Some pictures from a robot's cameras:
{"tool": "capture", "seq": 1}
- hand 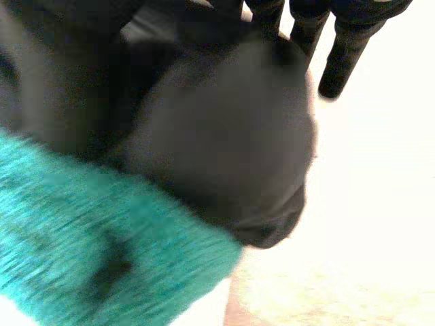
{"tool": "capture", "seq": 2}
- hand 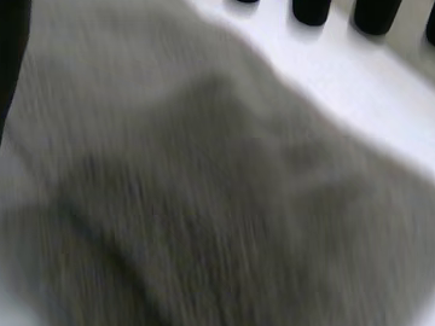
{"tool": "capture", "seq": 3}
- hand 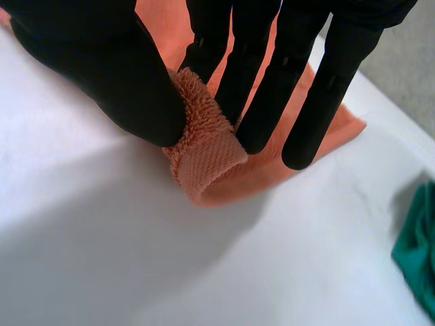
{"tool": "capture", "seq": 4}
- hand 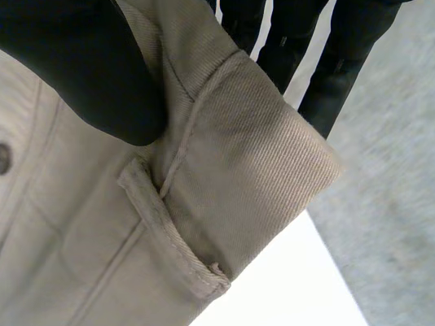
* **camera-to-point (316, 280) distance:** 602 mm
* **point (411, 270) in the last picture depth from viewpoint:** 598 mm
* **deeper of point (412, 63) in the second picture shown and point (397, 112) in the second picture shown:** point (412, 63) in the second picture shown
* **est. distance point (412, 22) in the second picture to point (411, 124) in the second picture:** 215 mm
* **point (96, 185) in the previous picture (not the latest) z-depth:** 129 mm
